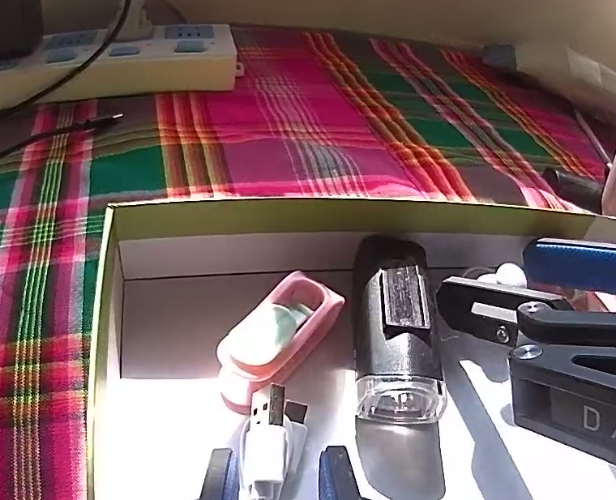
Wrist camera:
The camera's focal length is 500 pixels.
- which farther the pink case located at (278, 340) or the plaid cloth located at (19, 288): The plaid cloth
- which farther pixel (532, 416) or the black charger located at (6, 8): The black charger located at (6, 8)
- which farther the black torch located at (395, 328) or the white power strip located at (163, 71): The white power strip
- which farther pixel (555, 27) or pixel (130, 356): Pixel (555, 27)
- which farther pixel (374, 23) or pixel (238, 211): Pixel (374, 23)
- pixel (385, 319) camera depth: 15.5cm
